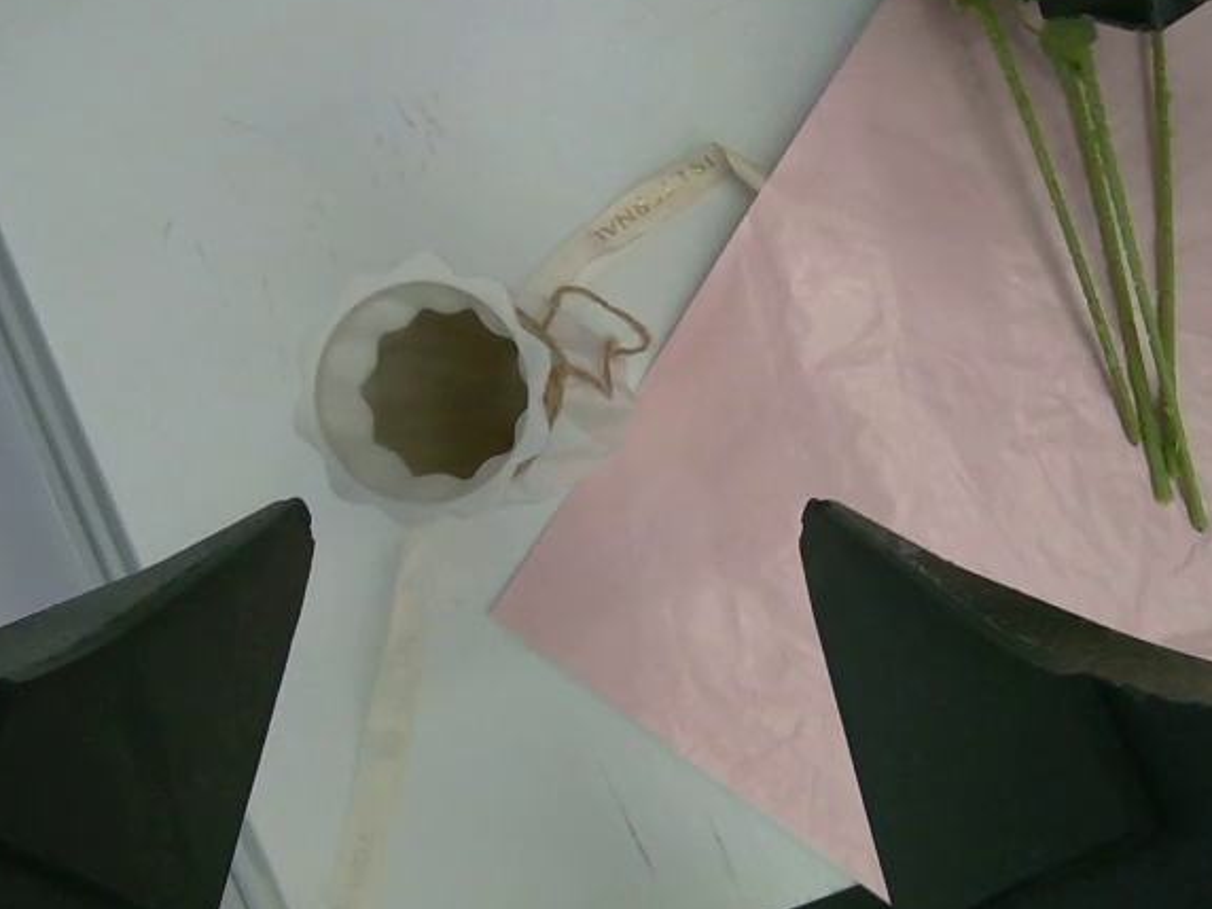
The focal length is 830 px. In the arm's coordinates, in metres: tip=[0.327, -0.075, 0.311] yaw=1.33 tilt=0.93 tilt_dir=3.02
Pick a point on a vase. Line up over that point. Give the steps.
Vase: at (435, 403)
Where the gripper would land: (651, 473)
Gap right in the image ≈ -0.051 m
Gap up in the image ≈ 0.026 m
Image right, in the arm's axes = (cos(yaw), sin(yaw)) = (cos(1.33), sin(1.33)) = (0.238, 0.971)
Image up, in the arm's axes = (-sin(yaw), cos(yaw)) = (-0.971, 0.238)
Move = gap right · image right + gap up · image up = -0.051 · (0.238, 0.971) + 0.026 · (-0.971, 0.238) = (-0.037, -0.043) m
New position = tip + move = (0.327, -0.075) + (-0.037, -0.043) = (0.290, -0.118) m
Distance to move = √((-0.037)² + (-0.043)²) = 0.057 m
Lined up already (within 0.02 m)? 0.057 ≥ 0.02, so no
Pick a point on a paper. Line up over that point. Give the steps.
Paper: at (876, 473)
Where the gripper would land: (651, 473)
Gap right in the image ≈ 0.114 m
Gap up in the image ≈ 0.000 m
Image right, in the arm's axes = (cos(yaw), sin(yaw)) = (cos(1.33), sin(1.33)) = (0.238, 0.971)
Image up, in the arm's axes = (-sin(yaw), cos(yaw)) = (-0.971, 0.238)
Move = gap right · image right + gap up · image up = 0.114 · (0.238, 0.971) + 0.000 · (-0.971, 0.238) = (0.027, 0.111) m
New position = tip + move = (0.327, -0.075) + (0.027, 0.111) = (0.354, 0.036) m
Distance to move = √(0.027² + 0.111²) = 0.114 m
Lined up already (within 0.02 m)? 0.114 ≥ 0.02, so no
